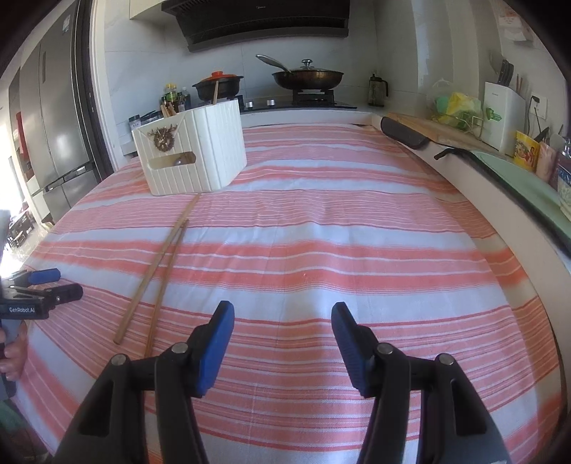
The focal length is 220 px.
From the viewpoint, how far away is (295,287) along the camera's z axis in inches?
6.44

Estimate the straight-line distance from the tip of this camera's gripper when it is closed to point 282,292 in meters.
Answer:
0.033

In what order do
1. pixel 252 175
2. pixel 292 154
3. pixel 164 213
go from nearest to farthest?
pixel 164 213
pixel 252 175
pixel 292 154

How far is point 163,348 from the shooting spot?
12.7cm

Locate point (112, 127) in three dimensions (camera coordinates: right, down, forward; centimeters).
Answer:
(-72.2, -50.9, 61.7)

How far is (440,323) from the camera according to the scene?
123 mm

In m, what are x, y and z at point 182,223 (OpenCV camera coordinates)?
(-0.119, -0.028, 0.244)

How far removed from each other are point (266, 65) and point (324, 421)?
1.410m

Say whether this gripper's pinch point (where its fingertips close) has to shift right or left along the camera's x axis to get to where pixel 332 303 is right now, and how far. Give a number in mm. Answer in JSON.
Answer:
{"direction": "right", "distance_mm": 35}

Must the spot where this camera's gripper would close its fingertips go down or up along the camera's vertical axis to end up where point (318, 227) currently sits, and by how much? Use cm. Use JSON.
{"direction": "up", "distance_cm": 5.6}

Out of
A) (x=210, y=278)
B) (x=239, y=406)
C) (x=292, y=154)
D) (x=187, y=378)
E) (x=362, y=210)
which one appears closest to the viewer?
(x=187, y=378)

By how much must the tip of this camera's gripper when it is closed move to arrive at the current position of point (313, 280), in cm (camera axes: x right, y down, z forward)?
(2.3, -1.1, 3.7)

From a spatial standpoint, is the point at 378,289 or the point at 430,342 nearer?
the point at 430,342

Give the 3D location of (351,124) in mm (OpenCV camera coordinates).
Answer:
(240, -422, 642)

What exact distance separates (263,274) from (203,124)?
210 millimetres

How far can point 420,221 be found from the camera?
214mm

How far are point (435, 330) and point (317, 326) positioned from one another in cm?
8.8

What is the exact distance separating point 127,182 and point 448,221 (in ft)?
2.004

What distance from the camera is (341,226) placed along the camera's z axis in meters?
0.216

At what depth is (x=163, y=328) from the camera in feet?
0.460

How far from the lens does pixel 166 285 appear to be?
173mm

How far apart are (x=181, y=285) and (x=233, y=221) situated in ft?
0.321

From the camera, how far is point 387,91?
824mm

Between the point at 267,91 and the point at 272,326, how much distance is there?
131.2 centimetres

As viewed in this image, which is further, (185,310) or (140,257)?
(140,257)

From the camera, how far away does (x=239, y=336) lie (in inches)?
5.37

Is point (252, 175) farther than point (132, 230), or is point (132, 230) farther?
point (252, 175)
